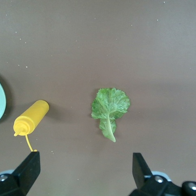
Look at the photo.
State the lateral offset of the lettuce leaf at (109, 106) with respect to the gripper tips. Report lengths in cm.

right: 4.9

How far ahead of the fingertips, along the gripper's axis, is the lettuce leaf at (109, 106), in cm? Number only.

32.3

